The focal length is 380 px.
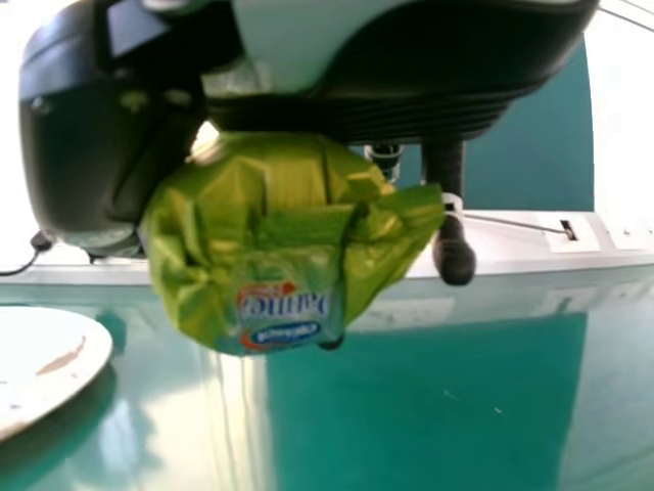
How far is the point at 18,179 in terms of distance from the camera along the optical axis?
545 millimetres

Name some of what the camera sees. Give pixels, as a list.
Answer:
- biscuit packet (276, 246)

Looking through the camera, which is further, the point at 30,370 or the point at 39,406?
the point at 30,370

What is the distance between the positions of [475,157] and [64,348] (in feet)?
2.150

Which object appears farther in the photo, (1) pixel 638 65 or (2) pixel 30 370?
(1) pixel 638 65

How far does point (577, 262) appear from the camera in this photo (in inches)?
23.30

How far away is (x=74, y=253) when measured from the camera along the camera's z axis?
50.8 centimetres

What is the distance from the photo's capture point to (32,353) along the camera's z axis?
0.232 metres

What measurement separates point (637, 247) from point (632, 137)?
0.883ft

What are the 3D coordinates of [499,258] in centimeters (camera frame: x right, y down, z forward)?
(23.5, 1.9, 57.4)

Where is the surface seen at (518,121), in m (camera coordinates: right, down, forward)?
(0.319, -0.234, 0.662)

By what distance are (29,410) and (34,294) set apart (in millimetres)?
423

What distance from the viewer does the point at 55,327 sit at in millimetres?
278

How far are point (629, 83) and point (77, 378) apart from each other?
1043 millimetres

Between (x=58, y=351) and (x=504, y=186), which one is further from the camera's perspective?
(x=504, y=186)

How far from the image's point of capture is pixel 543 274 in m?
0.570

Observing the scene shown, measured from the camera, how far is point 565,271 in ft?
1.898

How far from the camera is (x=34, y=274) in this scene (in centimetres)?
48.9
